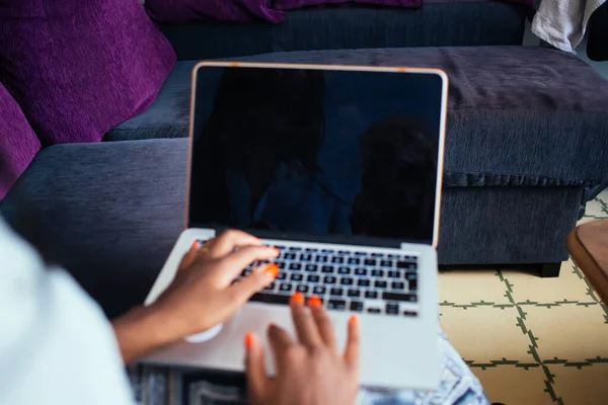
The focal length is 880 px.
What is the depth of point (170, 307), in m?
0.86
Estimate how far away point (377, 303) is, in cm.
96.6
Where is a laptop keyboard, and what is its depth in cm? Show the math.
Position in the image: (345, 279)
Opposite edges: (243, 271), (415, 286)
Size in pixels = √((415 - 243)² + (286 - 271)²) = 173 px
Actual size ≈ 19.6 cm
Distance = focal length · actual size / size in pixels = 880 · 19.6 / 173 = 99.7 cm
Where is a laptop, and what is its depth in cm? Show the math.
Position in the image: (322, 205)
Opposite edges: (283, 65), (371, 384)
Size in pixels = √((371 - 283)² + (384 - 65)²) = 331 px
Actual size ≈ 39.3 cm
Distance = focal length · actual size / size in pixels = 880 · 39.3 / 331 = 104.5 cm
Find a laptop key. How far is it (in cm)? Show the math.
Position in the image: (270, 298)
Opposite edges: (251, 297), (288, 300)
Size in pixels = √((288 - 251)² + (300 - 297)²) = 37 px
Actual size ≈ 4.1 cm
Distance = focal length · actual size / size in pixels = 880 · 4.1 / 37 = 97.5 cm
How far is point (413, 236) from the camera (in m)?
1.05
